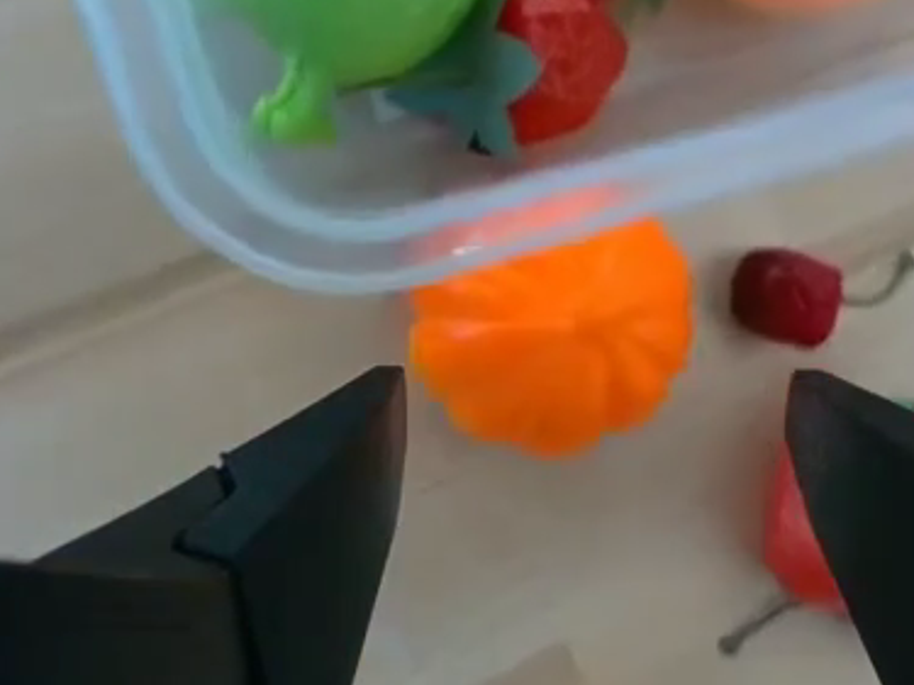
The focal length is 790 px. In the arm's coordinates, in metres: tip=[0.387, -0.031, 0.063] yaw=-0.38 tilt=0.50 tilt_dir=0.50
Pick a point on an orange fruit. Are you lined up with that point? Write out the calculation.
Orange fruit: at (552, 335)
Spot straight below the gripper: (549, 385)
Gap right in the image ≈ 0.000 m
Gap up in the image ≈ 0.009 m
Image right, in the arm's axes = (cos(yaw), sin(yaw)) = (cos(-0.38), sin(-0.38)) = (0.929, -0.371)
Image up, in the arm's axes = (-sin(yaw), cos(yaw)) = (0.371, 0.929)
Move = gap right × image right + gap up × image up = 0.000 × (0.929, -0.371) + 0.009 × (0.371, 0.929) = (0.003, 0.008) m
Target = tip + move = (0.387, -0.031) + (0.003, 0.008) = (0.390, -0.023) m
Length of the move = √(0.003² + 0.008²) = 0.009 m
Lined up (within 0.02 m)? 0.009 < 0.02, so yes
